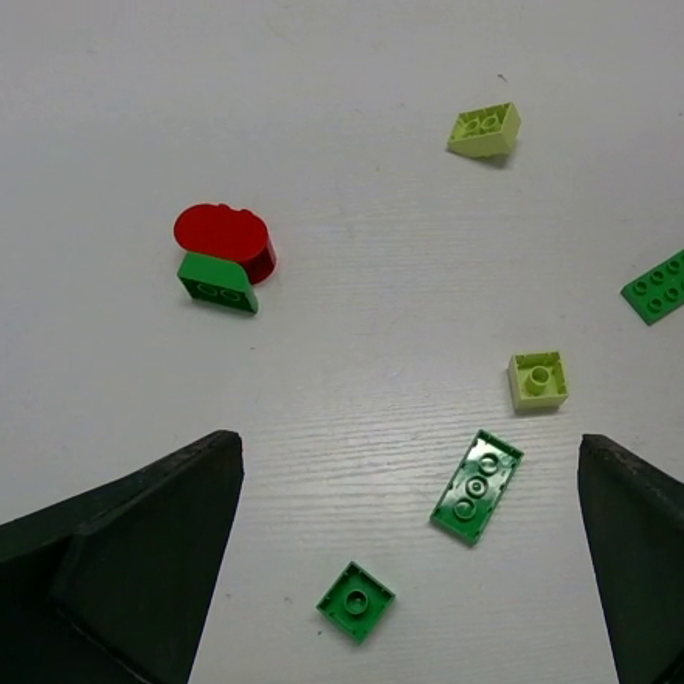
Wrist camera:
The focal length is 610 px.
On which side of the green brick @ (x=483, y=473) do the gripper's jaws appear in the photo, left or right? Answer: left
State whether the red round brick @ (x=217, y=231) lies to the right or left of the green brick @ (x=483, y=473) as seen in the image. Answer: left
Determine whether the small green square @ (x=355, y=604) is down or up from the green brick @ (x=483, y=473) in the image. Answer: down
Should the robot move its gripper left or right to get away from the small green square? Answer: right
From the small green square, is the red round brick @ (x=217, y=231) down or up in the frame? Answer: up
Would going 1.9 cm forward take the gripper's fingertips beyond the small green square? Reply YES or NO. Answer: NO
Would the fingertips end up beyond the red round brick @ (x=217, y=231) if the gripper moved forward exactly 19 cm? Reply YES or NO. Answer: NO
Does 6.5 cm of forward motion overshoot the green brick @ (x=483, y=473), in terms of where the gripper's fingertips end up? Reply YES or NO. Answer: NO
